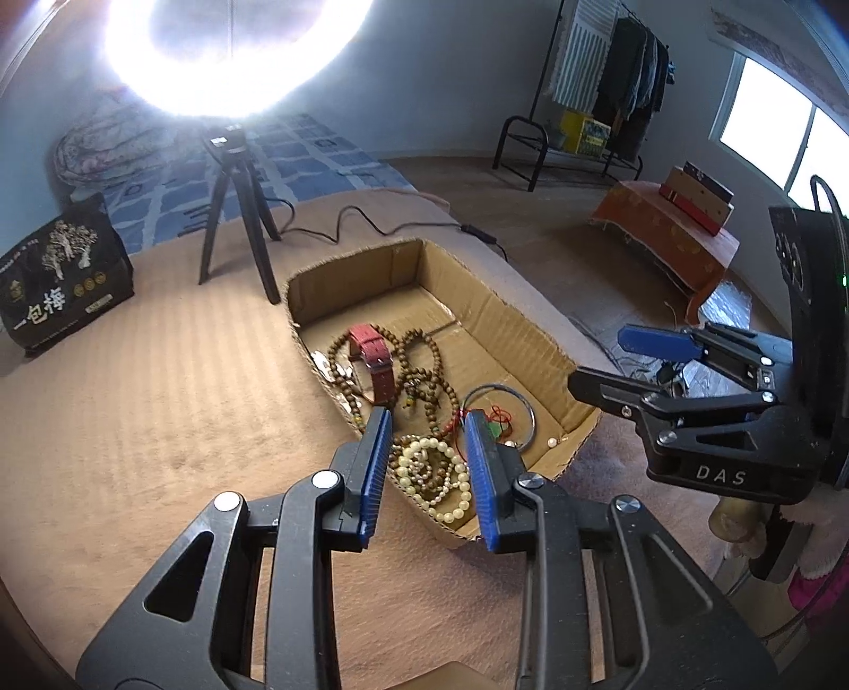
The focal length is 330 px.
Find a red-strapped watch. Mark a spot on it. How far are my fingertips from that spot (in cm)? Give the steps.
Where the fingertips would meet: at (425, 420), depth ≈ 13.1 cm
Red-strapped watch: at (366, 346), depth ≈ 24.0 cm
Forward = object depth − fingertip depth = 24.0 − 13.1 = 10.9 cm
Right of the fingertips ≈ -4.3 cm
Down from the fingertips ≈ -2.7 cm
Distance = √(forward² + right² + down²) = √(10.9² + (-4.3)² + (-2.7)²) = 12.0 cm
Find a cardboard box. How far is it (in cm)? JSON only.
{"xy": [402, 286], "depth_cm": 37.7}
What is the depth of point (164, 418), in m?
0.221
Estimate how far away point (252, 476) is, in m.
0.212
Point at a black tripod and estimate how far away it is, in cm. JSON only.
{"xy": [228, 145], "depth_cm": 24.5}
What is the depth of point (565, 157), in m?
2.092
